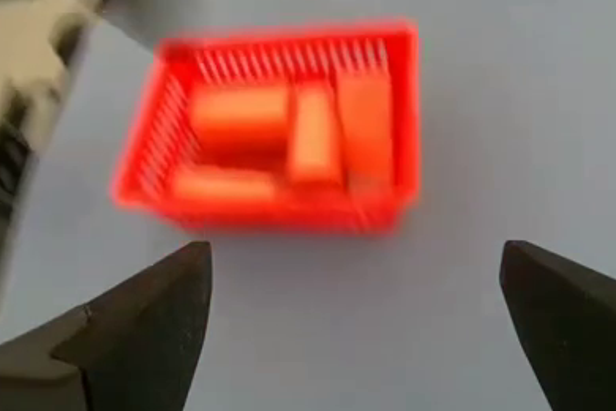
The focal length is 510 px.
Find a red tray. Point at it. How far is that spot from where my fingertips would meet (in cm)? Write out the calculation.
Where the fingertips would meet: pixel (356, 260), depth ≈ 10.9 cm
Red tray: pixel (299, 54), depth ≈ 29.0 cm
Ahead = object depth − fingertip depth = 29.0 − 10.9 = 18.1 cm
Right of the fingertips ≈ -1.5 cm
Down from the fingertips ≈ -8.6 cm
Total distance = √(ahead² + right² + down²) = √(18.1² + (-1.5)² + (-8.6)²) = 20.1 cm
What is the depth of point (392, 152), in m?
0.280
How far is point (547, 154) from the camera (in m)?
0.272
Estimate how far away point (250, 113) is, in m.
0.288
